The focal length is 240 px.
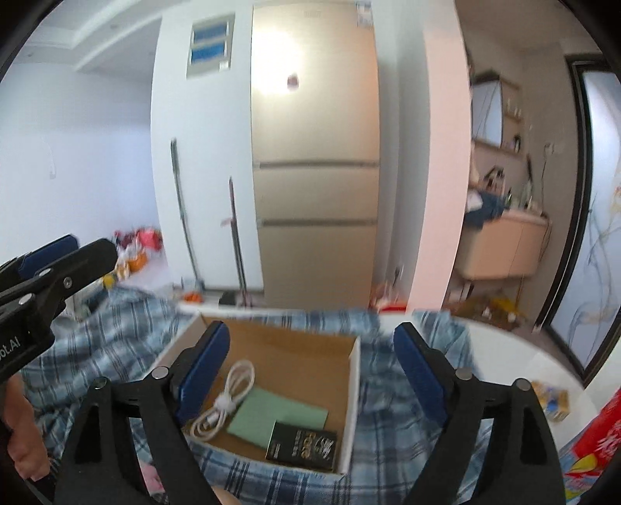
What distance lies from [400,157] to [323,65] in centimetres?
78.0

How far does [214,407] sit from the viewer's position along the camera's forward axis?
0.726 ft

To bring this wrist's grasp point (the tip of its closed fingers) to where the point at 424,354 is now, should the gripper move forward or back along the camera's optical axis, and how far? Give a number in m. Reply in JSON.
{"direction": "back", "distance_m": 0.043}

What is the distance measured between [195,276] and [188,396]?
1869mm

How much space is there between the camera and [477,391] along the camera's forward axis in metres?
0.058

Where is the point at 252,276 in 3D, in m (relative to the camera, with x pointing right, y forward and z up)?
(-0.415, 1.710, -0.124)

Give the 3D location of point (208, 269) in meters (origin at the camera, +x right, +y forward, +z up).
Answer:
(-0.774, 1.715, -0.076)

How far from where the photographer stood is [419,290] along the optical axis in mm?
1219

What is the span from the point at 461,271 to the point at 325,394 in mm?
1279

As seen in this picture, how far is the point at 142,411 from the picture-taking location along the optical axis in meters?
0.051

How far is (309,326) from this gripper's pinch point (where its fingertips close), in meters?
0.268

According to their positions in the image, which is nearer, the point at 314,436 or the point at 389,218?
the point at 314,436

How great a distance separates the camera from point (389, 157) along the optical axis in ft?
4.434

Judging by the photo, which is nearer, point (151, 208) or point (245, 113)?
point (245, 113)

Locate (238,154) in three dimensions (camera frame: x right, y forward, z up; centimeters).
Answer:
(-44.5, 136.0, 66.3)

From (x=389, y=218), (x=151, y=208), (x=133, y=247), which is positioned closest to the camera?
(x=389, y=218)

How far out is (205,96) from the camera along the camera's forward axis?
1.185 m

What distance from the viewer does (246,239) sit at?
5.232 feet

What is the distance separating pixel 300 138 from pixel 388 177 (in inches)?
30.19

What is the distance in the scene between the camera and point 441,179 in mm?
959

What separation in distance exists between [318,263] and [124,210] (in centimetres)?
283.7

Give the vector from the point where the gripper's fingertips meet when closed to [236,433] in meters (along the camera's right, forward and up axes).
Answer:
(-0.079, 0.067, -0.150)

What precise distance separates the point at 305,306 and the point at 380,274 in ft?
2.457

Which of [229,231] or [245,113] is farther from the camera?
[229,231]

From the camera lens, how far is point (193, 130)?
128.7 cm

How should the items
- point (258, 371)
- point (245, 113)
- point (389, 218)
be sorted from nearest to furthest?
point (258, 371)
point (245, 113)
point (389, 218)

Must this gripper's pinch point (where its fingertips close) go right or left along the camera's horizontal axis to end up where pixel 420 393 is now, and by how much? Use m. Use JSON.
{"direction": "right", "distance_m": 0.045}
